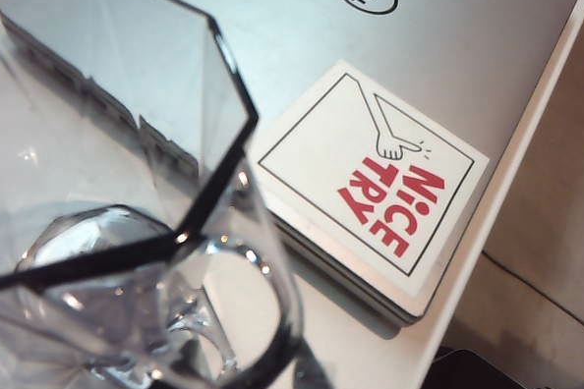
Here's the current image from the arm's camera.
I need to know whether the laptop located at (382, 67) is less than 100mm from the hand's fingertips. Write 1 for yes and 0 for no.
0
